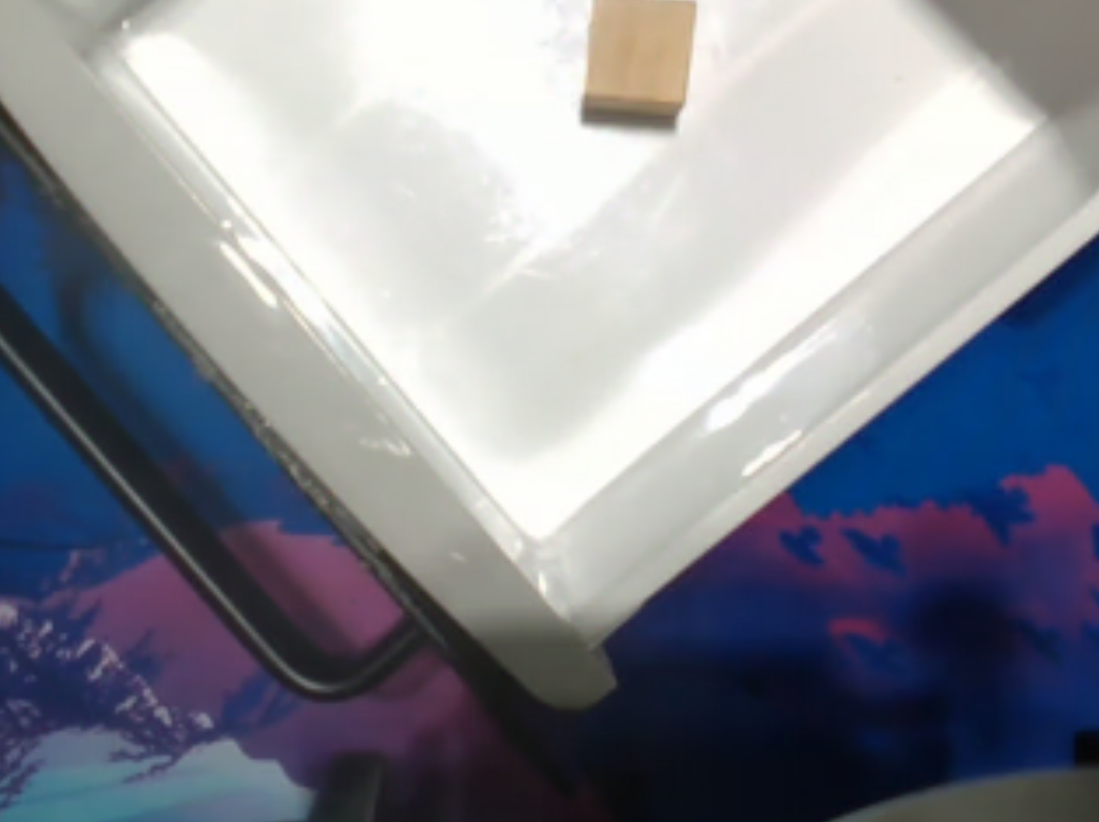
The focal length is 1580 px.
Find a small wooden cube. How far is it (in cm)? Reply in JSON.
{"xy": [645, 26], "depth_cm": 29.9}
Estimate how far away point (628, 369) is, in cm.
32.2
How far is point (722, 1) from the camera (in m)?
0.320
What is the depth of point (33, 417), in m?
0.425
